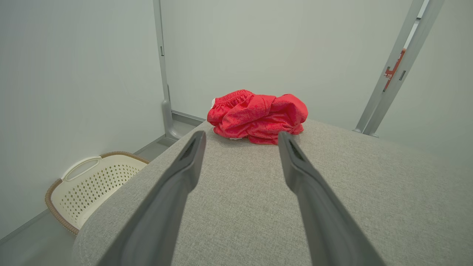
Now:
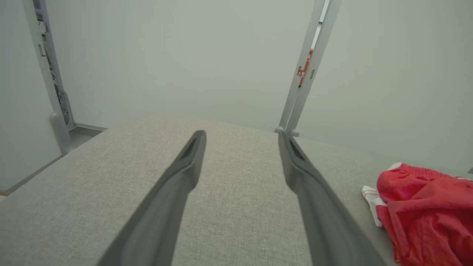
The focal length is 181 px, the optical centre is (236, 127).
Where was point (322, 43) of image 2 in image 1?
[419, 41]
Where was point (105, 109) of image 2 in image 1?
[194, 100]
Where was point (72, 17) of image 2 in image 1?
[179, 25]
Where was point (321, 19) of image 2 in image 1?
[420, 14]
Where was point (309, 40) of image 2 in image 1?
[403, 39]
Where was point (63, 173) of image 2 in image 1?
hidden
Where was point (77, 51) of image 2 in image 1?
[179, 52]
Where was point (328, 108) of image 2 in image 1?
[418, 112]
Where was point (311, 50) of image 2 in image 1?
[403, 50]
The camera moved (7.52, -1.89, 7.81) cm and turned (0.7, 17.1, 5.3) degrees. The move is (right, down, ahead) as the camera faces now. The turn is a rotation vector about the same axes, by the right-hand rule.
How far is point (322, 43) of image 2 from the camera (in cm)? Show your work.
Match in image 1: (419, 41)
Lens distortion: too large to triangulate
Depth: about 63.9 cm
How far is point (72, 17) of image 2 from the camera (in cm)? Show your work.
Match in image 1: (179, 25)
Lens distortion: too large to triangulate
Depth: about 64.9 cm
